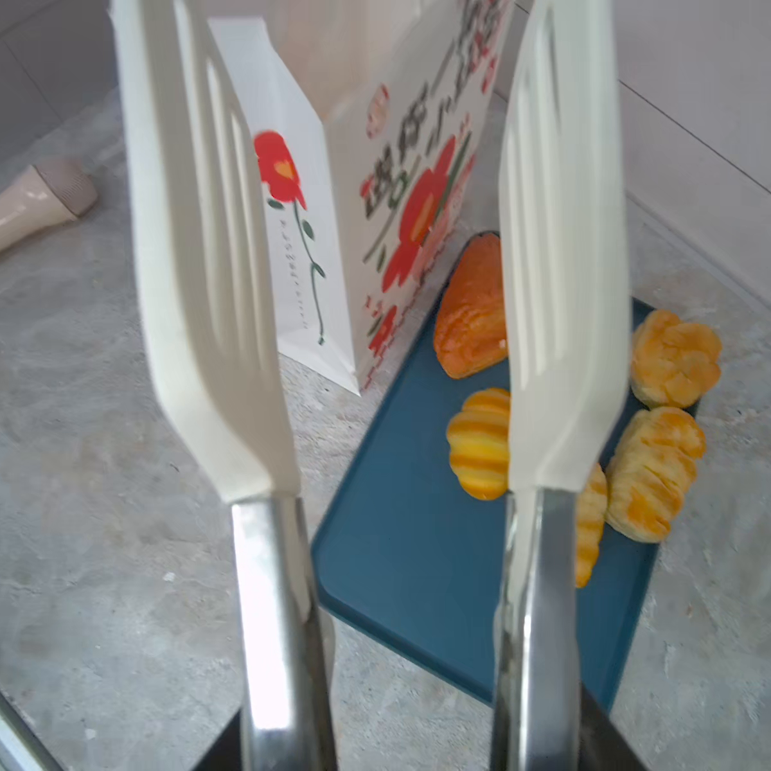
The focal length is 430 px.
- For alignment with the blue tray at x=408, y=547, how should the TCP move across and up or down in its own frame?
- 0.1 in right; 6.8 in down
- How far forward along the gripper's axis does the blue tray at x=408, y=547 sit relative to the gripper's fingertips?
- 8.7 in
